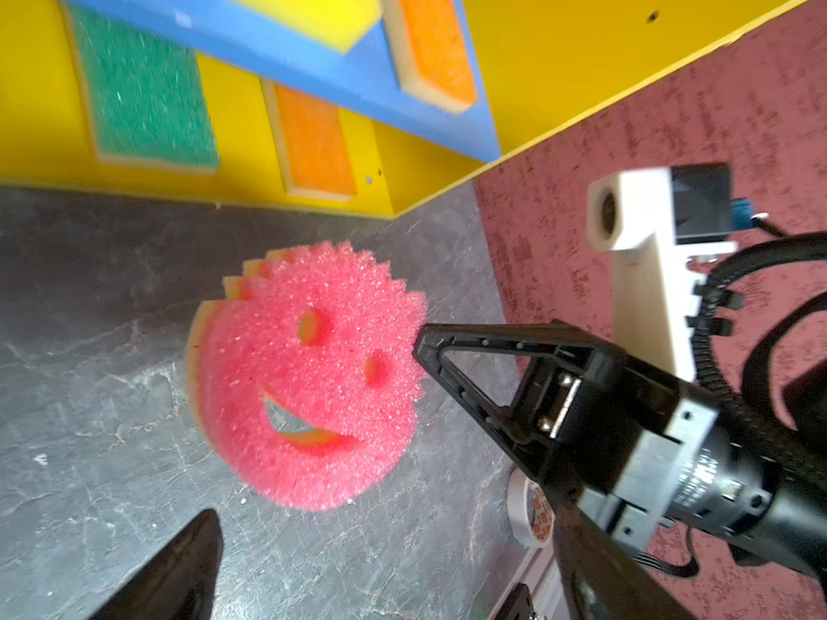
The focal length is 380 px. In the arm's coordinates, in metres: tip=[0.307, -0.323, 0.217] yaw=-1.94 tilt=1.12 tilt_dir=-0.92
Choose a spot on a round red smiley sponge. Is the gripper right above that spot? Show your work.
Round red smiley sponge: at (304, 343)
Spot straight below the gripper: (136, 508)
Error right in the picture ≈ 0.004 m
Error up in the picture ≈ 0.057 m
Picture right, in the arm's axes = (cos(yaw), sin(yaw)) = (cos(-1.94), sin(-1.94)) = (-0.361, -0.933)
Picture up, in the arm's axes = (-sin(yaw), cos(yaw)) = (0.933, -0.361)
Move = error right × picture right + error up × picture up = 0.004 × (-0.361, -0.933) + 0.057 × (0.933, -0.361) = (0.052, -0.024) m
Target = tip + move = (0.307, -0.323) + (0.052, -0.024) = (0.359, -0.347) m
Distance to move = √(0.052² + (-0.024)²) = 0.057 m
Lined up (within 0.02 m)? 0.057 ≥ 0.02, so no
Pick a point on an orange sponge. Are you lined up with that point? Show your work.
Orange sponge: at (308, 135)
Spot straight below the gripper: (136, 508)
Error right in the picture ≈ 0.058 m
Error up in the picture ≈ 0.272 m
Picture right, in the arm's axes = (cos(yaw), sin(yaw)) = (cos(-1.94), sin(-1.94)) = (-0.361, -0.933)
Picture up, in the arm's axes = (-sin(yaw), cos(yaw)) = (0.933, -0.361)
Move = error right × picture right + error up × picture up = 0.058 × (-0.361, -0.933) + 0.272 × (0.933, -0.361) = (0.233, -0.152) m
Target = tip + move = (0.307, -0.323) + (0.233, -0.152) = (0.540, -0.475) m
Distance to move = √(0.233² + (-0.152)²) = 0.278 m
Lined up (within 0.02 m)? 0.278 ≥ 0.02, so no
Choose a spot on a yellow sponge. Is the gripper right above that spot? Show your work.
Yellow sponge: at (330, 9)
Spot straight below the gripper: (136, 508)
Error right in the picture ≈ -0.016 m (measured in the arm's xy plane; from this camera angle, the point appears right of the landing spot)
Error up in the picture ≈ 0.192 m
Picture right, in the arm's axes = (cos(yaw), sin(yaw)) = (cos(-1.94), sin(-1.94)) = (-0.361, -0.933)
Picture up, in the arm's axes = (-sin(yaw), cos(yaw)) = (0.933, -0.361)
Move = error right × picture right + error up × picture up = -0.016 × (-0.361, -0.933) + 0.192 × (0.933, -0.361) = (0.185, -0.054) m
Target = tip + move = (0.307, -0.323) + (0.185, -0.054) = (0.492, -0.377) m
Distance to move = √(0.185² + (-0.054)²) = 0.193 m
Lined up (within 0.02 m)? 0.193 ≥ 0.02, so no
